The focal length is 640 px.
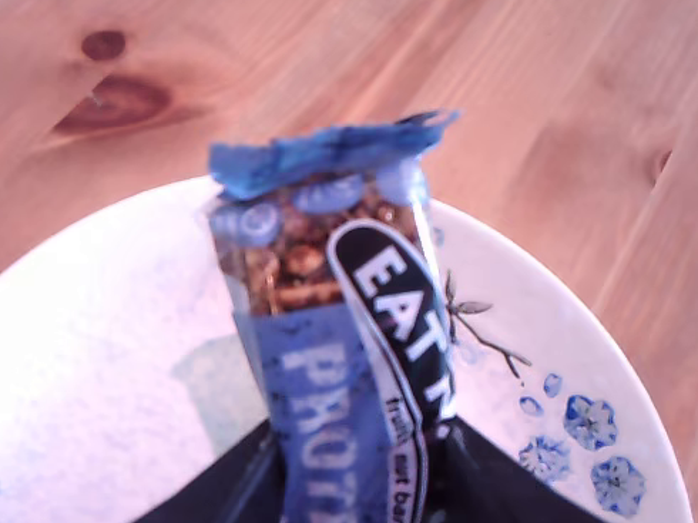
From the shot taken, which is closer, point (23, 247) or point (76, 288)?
point (76, 288)

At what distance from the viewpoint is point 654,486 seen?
0.16 m

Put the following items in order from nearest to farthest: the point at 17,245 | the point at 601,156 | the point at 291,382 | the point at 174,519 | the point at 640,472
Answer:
the point at 174,519, the point at 291,382, the point at 640,472, the point at 17,245, the point at 601,156

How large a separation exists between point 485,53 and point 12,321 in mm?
193

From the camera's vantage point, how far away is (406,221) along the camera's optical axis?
0.11m

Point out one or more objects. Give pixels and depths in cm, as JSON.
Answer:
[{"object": "plate", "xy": [59, 374], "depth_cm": 17.1}, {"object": "snackbar", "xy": [345, 358], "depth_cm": 10.9}]

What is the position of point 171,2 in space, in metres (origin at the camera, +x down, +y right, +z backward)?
(-0.097, -0.066, -0.247)

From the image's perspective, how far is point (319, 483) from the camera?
0.11 metres

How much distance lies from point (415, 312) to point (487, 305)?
8.2 centimetres

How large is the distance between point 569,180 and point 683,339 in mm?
67

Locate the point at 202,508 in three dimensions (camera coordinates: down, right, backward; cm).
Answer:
(3.5, -2.1, -9.0)

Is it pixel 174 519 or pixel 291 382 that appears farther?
pixel 291 382

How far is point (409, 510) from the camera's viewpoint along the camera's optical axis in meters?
0.11

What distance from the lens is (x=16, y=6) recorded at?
238 mm

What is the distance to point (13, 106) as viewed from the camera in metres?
0.22

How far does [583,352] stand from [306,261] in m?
0.10

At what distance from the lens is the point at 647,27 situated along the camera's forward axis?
0.27 m

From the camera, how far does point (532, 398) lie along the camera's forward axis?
185 millimetres
